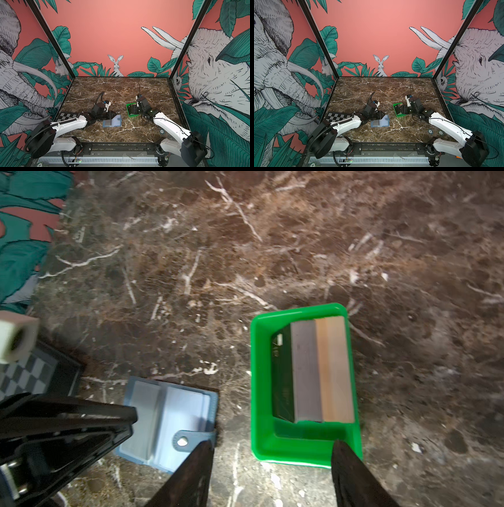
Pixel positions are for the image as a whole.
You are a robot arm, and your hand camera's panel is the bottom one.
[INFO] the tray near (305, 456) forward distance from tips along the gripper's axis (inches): 1.9
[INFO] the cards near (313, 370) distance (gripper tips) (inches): 3.6
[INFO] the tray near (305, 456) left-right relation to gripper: right
